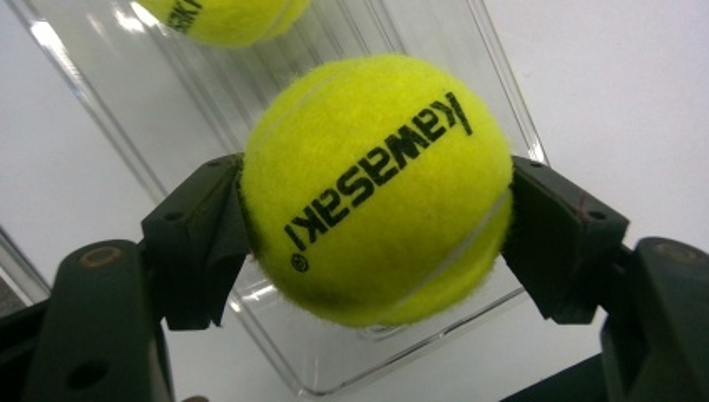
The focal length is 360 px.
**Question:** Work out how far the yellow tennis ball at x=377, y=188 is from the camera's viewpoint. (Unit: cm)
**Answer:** Around 7.5 centimeters

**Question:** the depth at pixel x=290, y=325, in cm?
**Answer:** Around 18.9 centimeters

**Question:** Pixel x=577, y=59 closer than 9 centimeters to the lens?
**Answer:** No

